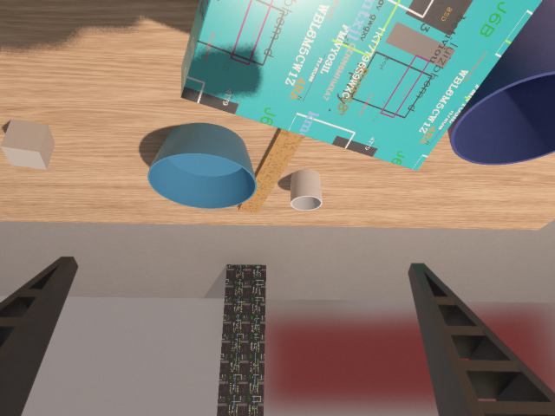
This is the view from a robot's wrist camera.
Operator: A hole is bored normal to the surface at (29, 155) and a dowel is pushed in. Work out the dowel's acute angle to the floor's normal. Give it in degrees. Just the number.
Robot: 0
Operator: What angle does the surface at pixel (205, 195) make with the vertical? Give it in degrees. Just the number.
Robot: 15
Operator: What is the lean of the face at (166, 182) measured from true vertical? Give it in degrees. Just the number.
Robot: 15
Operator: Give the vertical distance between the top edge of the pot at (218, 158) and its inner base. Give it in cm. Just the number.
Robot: 3.4
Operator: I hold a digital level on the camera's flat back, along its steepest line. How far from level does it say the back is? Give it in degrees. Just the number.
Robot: 63
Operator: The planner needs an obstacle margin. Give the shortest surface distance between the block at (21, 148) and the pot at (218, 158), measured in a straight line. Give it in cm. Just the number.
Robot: 9.6
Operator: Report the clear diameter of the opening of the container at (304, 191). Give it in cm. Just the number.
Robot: 3.1
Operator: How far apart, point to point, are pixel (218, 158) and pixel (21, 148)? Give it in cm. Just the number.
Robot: 17.5
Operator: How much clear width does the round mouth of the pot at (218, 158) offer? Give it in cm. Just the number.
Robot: 10.0
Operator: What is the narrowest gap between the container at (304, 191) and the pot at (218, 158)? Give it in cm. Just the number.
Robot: 4.8
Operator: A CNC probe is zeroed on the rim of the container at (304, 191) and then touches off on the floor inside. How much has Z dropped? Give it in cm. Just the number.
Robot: 2.6
